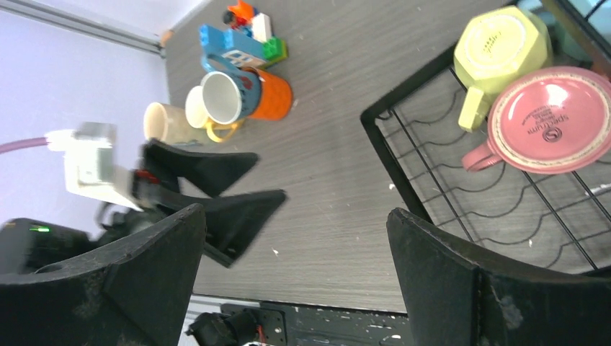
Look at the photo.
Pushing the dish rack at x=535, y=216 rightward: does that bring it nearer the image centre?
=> No.
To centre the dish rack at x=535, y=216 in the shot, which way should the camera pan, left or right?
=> Right.
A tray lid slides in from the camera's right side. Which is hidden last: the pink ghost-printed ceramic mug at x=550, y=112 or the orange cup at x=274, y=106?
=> The orange cup.
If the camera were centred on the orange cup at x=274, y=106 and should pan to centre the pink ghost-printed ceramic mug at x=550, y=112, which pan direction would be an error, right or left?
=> Left.
